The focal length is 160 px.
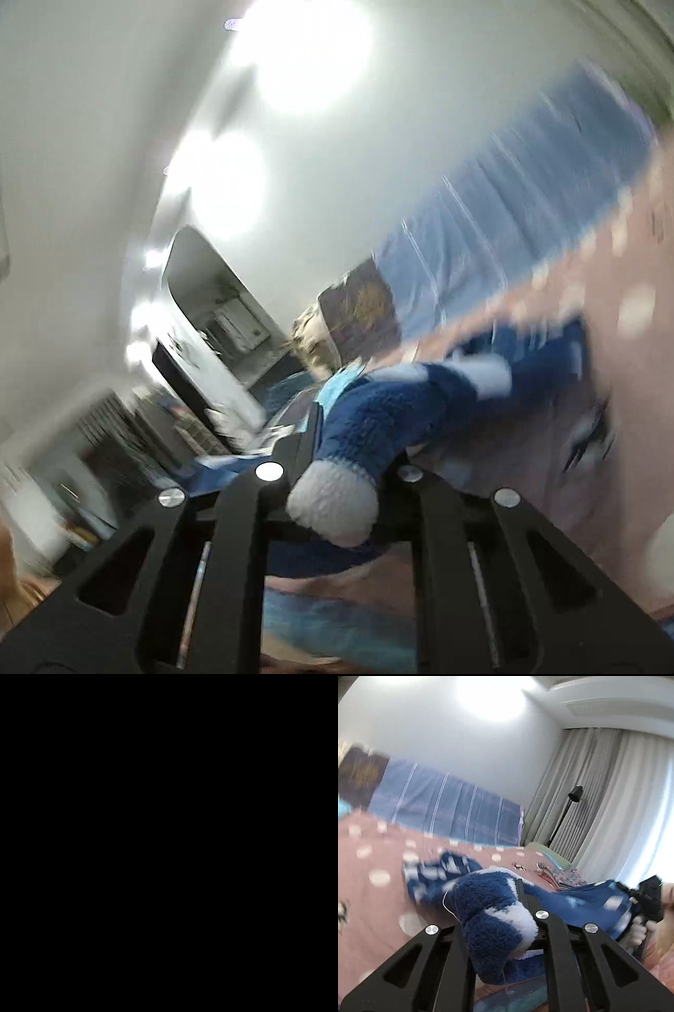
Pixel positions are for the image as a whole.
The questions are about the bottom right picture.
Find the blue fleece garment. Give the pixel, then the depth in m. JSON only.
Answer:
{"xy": [492, 909], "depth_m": 0.068}

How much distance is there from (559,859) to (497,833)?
62.6cm

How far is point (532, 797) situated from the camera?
195.6 cm

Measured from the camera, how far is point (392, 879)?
0.358m

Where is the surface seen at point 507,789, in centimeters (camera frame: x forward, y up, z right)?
(170.3, 61.4, 1.4)

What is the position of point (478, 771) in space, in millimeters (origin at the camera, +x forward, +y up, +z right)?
(1441, 714, -281)

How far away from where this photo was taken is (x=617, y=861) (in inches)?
44.74

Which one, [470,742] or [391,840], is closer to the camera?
[391,840]

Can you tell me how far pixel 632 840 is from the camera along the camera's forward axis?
1.036 metres

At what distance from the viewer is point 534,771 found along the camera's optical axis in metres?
1.820

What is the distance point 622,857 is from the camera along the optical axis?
1.105m

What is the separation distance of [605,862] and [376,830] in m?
1.670

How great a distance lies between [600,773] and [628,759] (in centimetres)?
37.0

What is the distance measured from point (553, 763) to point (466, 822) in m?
1.402

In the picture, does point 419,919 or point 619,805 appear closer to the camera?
point 419,919

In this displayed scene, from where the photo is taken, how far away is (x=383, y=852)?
44.6 centimetres

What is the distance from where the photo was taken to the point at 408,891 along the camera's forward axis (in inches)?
13.44

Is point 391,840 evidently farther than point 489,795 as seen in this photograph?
No
